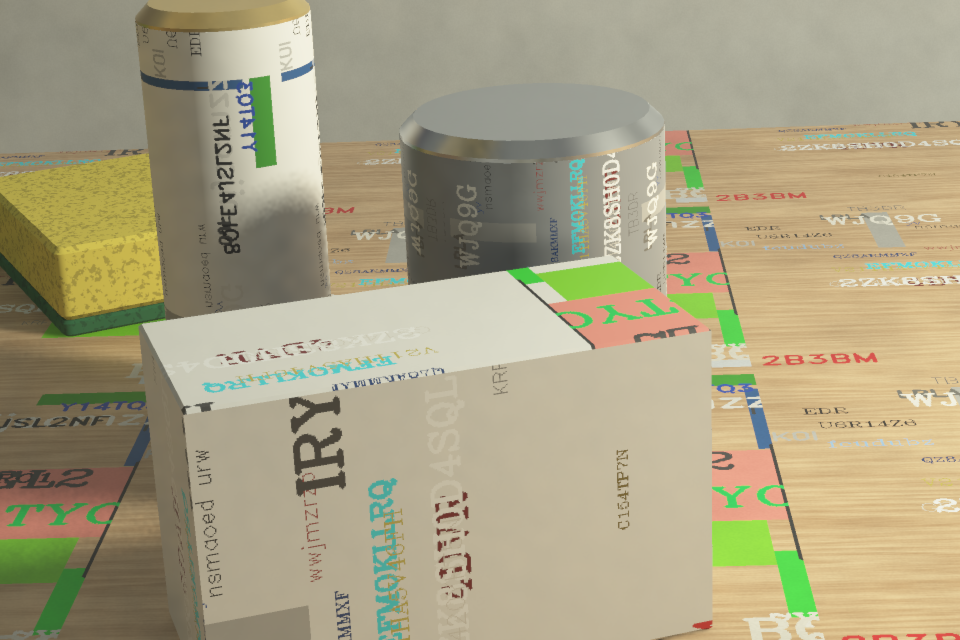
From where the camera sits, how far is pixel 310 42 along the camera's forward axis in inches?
23.90

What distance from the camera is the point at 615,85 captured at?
116.0 centimetres

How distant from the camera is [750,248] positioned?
78.5 centimetres

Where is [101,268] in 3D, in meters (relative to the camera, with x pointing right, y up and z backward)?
(-0.136, 0.019, -0.719)

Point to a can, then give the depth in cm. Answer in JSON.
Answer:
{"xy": [233, 153], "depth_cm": 59.5}

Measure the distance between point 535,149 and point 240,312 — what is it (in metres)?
0.090

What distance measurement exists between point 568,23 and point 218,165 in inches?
22.87

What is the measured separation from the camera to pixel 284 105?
0.598 m

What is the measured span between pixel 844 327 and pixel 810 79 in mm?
485

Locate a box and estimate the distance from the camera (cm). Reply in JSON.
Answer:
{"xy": [438, 462], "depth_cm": 45.9}

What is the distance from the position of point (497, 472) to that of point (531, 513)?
0.014 metres

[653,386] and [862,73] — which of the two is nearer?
[653,386]

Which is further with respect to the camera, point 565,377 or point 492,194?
point 492,194

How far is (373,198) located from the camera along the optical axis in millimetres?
874

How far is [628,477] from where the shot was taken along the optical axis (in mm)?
476

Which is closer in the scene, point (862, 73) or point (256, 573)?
point (256, 573)

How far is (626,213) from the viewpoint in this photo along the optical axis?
1.761 feet

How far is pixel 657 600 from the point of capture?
490 mm

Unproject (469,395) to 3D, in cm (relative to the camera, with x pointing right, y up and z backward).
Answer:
(-0.2, -1.7, -45.6)
